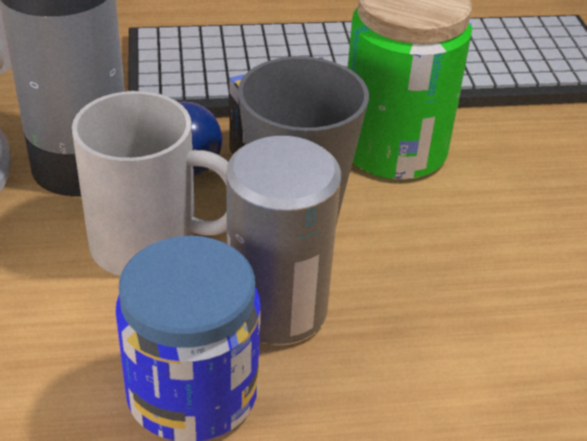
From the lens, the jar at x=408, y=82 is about 0.65 meters away.
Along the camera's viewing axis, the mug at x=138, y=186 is 0.58 meters out.
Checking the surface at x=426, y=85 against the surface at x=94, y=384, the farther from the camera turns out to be the surface at x=426, y=85.
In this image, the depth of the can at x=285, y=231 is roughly 0.52 meters.
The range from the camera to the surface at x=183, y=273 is 0.50 meters.
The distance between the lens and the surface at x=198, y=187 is 0.70 meters.
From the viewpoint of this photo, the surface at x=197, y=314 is 0.48 meters away.
